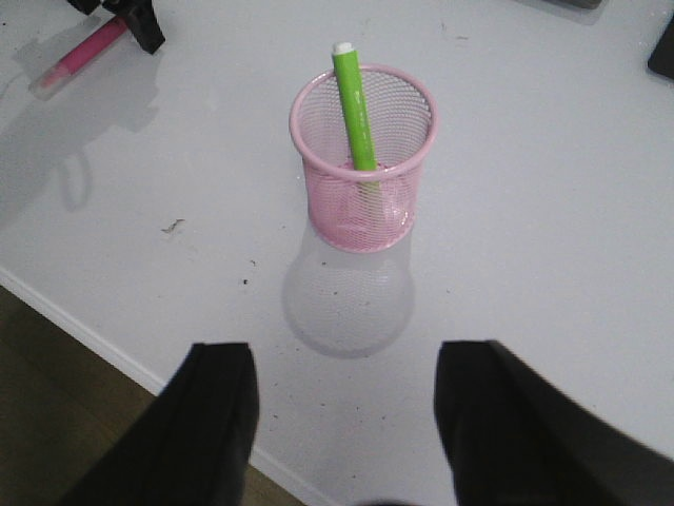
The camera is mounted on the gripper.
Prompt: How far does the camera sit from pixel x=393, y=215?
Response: about 0.343 metres

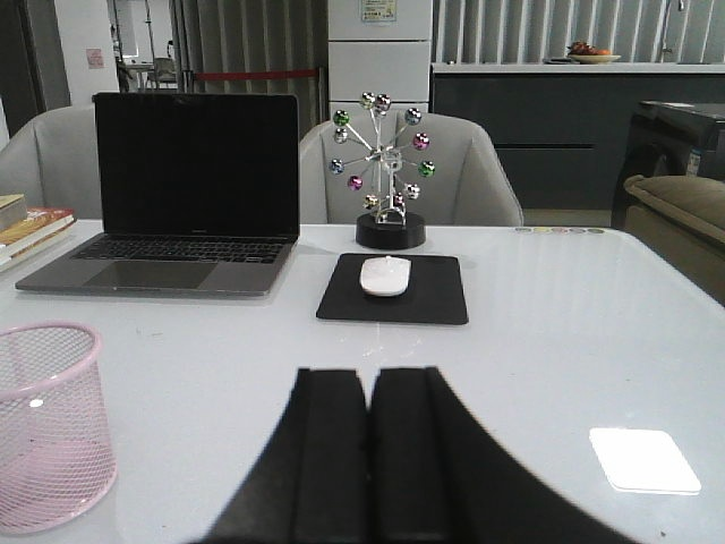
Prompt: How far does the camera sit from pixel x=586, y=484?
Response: about 0.373 metres

